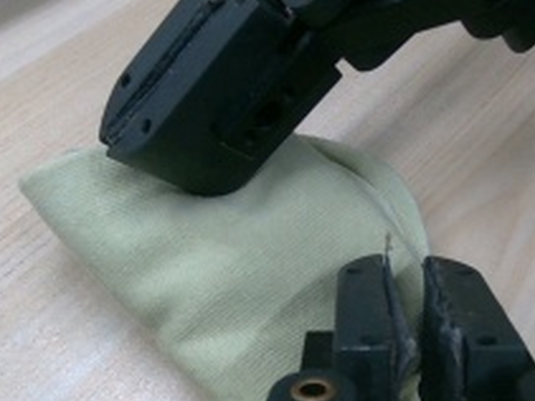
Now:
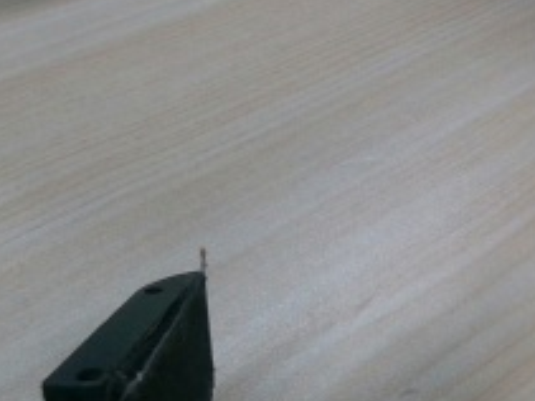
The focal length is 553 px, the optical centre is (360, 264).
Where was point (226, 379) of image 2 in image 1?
out of view
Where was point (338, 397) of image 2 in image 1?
out of view
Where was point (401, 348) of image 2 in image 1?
out of view
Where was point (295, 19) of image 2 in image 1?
out of view
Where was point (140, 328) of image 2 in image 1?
on the gripper
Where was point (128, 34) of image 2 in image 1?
out of view
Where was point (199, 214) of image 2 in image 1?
out of view
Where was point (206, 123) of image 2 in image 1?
out of view
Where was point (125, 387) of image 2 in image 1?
on the gripper
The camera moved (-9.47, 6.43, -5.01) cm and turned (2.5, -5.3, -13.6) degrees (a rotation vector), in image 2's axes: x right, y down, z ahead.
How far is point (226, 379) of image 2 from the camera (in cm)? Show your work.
In image 1: out of view, so can't triangulate
Estimated depth ≈ 11.8 cm
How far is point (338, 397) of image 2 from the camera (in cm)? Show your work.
In image 1: out of view, so can't triangulate
Estimated depth ≈ 12.0 cm
